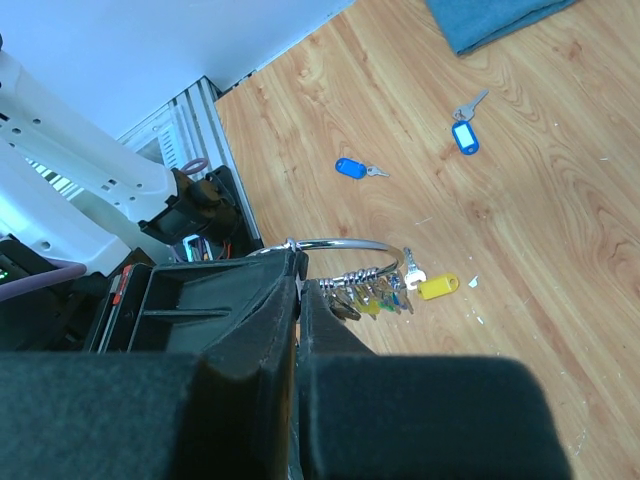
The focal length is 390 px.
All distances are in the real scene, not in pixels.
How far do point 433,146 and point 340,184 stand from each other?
0.132 meters

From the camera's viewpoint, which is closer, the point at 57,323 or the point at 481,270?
the point at 57,323

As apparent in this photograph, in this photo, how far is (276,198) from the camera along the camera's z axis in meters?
0.582

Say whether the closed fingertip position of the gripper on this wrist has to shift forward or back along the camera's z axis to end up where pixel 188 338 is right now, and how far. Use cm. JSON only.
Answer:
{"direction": "forward", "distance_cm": 2.5}

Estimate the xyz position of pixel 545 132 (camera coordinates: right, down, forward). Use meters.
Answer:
(0.266, -0.122, 0.449)

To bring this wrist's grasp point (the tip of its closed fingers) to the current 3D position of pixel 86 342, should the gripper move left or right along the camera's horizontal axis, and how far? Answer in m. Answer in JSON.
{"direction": "left", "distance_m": 0.101}

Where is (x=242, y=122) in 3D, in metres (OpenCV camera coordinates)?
(-0.126, -0.193, 0.655)

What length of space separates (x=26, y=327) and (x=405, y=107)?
0.486m

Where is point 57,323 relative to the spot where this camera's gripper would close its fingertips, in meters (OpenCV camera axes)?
(-0.142, 0.030, 0.071)

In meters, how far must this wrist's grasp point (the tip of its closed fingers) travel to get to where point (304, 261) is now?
0.017

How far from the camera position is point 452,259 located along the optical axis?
1.488ft

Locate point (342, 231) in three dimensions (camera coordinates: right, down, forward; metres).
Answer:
(0.034, -0.008, 0.522)

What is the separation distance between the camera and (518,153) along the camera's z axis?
0.456m

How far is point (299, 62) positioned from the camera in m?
0.639

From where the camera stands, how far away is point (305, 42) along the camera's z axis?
645mm

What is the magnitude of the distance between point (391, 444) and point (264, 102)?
2.193ft

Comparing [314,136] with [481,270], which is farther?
[314,136]

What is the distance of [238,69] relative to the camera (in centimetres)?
74.4

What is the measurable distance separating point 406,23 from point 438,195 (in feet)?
0.922

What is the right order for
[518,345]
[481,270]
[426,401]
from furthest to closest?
[481,270] > [518,345] > [426,401]

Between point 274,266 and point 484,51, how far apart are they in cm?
49.6

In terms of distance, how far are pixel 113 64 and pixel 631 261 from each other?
76.6 centimetres

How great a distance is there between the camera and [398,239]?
487 millimetres

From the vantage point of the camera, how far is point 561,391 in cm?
37.7

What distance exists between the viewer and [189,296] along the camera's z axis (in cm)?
18.5

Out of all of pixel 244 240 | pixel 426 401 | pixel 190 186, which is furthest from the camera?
pixel 244 240

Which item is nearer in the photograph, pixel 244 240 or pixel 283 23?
pixel 244 240
